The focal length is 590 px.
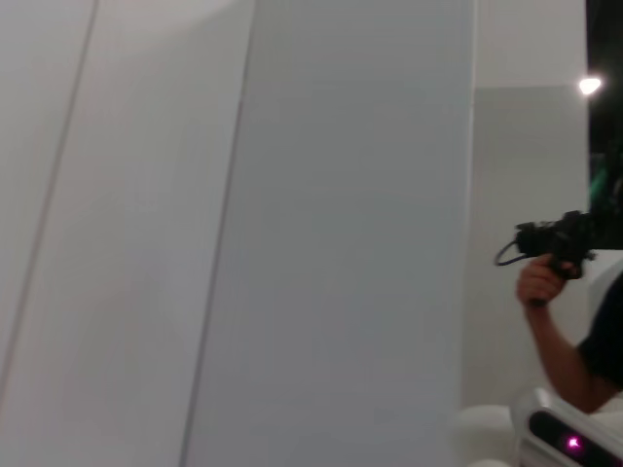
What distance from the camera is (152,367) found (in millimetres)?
726

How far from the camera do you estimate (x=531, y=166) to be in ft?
5.39

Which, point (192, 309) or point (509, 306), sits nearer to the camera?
point (192, 309)

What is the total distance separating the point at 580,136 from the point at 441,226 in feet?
3.32

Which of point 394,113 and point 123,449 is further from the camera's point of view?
point 394,113

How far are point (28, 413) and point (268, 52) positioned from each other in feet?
2.30

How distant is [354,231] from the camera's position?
86.6 cm

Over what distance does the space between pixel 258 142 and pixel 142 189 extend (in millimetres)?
289

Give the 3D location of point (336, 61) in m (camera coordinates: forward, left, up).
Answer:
(0.982, -0.052, 0.289)

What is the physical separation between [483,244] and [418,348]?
87.4 centimetres

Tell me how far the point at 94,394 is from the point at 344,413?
322 mm

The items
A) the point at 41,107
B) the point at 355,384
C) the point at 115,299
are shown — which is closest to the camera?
the point at 41,107

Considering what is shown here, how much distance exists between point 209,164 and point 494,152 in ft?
3.46

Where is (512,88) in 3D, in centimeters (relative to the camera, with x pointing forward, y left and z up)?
(173.6, -60.2, 43.1)

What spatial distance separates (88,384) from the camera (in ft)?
2.00

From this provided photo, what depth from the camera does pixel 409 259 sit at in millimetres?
837

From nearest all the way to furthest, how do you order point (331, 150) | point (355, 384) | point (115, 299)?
point (115, 299) → point (355, 384) → point (331, 150)

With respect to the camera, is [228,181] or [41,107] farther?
[228,181]

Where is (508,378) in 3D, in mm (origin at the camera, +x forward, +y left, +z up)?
(1467, -500, -351)

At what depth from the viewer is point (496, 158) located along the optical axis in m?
1.67

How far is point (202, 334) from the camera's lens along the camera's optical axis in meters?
0.85

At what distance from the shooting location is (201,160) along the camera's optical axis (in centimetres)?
85.7

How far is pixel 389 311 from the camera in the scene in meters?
0.82
